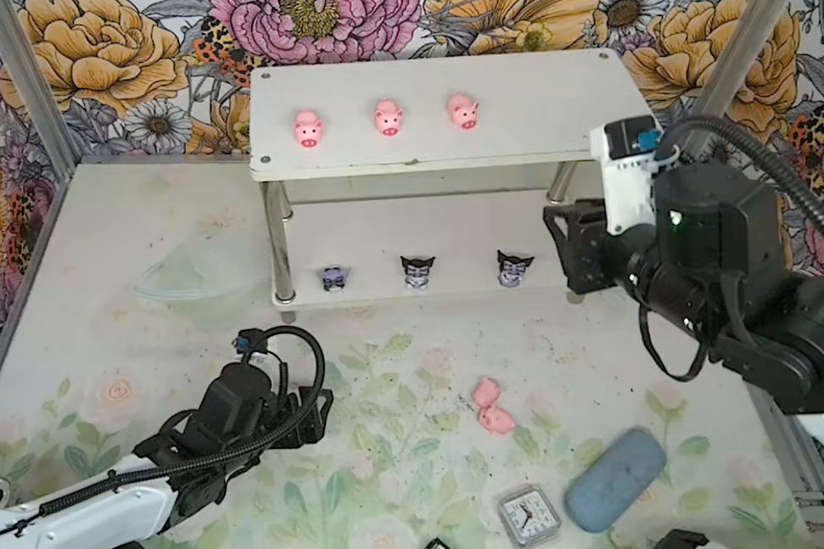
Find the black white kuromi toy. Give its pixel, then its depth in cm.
(417, 271), 93.9 cm
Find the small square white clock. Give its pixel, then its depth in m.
(531, 518), 0.805 m
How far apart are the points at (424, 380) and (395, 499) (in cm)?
17.4
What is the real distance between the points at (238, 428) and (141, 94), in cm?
69.1
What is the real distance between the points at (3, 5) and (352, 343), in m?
0.743
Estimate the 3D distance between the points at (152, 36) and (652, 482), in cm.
99.1
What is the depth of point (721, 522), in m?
0.832
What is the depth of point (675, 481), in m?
0.866
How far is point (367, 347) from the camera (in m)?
0.984
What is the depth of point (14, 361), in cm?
95.1
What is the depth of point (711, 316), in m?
0.452
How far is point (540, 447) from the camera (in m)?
0.885
